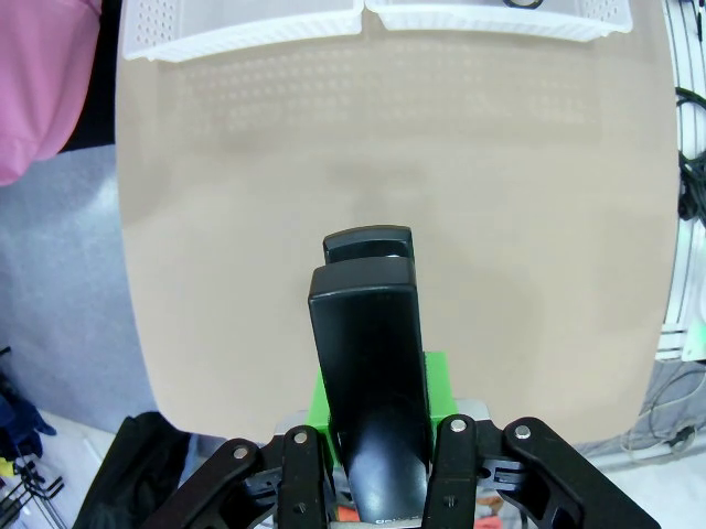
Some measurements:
From where the picture was taken, the black stapler near (370,365) is about 10.4 cm away.
The real-world distance between the spot at (310,121) and the black stapler near (370,365) is approximately 29.2 cm.
In camera coordinates, the spot at (414,461) has a depth of 11.1 cm.
Subtracting the depth of the spot at (310,121) from that of the spot at (94,237) gives 109.8 cm.
Of the spot at (124,283) and the spot at (21,353), the lower depth value goes to the spot at (124,283).
The spot at (21,353) lies at a distance from the spot at (94,237) of about 108.9 cm.
